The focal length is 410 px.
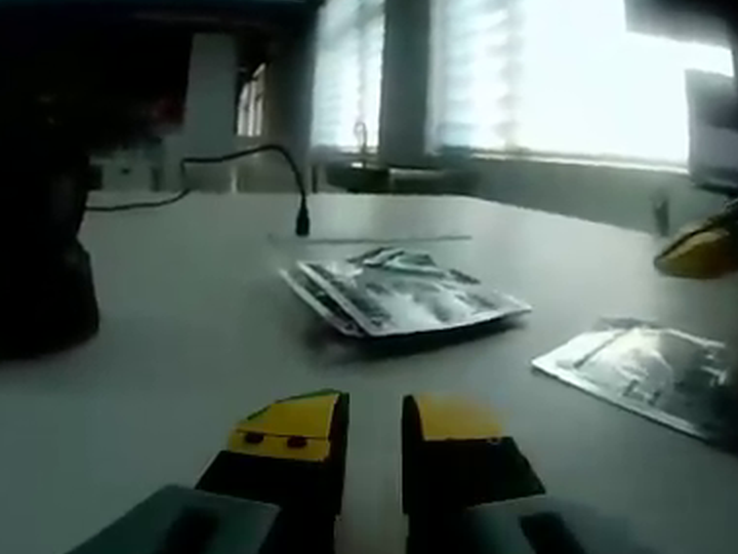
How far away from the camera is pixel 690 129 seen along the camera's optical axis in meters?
0.646

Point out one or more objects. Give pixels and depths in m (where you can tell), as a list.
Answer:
- stand (28, 260): 0.167 m
- single clear packet (672, 383)

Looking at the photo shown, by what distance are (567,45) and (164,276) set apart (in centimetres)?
159.9

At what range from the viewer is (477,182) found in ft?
6.202

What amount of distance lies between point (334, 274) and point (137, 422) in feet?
0.705

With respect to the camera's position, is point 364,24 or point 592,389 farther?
point 364,24

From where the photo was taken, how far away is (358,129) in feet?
10.193

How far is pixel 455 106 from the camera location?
6.541 feet

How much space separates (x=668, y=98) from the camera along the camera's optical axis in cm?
95.9

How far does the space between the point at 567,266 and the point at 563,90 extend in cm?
124.5

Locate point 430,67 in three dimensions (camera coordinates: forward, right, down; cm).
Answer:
(211.7, 35.9, -118.4)

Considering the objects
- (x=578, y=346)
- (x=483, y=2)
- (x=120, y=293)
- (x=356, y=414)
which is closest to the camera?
(x=356, y=414)

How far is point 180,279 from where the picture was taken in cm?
38.2

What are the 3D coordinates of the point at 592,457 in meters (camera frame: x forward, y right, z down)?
(0.146, 0.095, 0.081)

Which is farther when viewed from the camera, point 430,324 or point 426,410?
point 430,324

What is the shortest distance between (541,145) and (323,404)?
1690mm

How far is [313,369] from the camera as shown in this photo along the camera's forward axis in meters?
0.233

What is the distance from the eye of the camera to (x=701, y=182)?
60.4cm
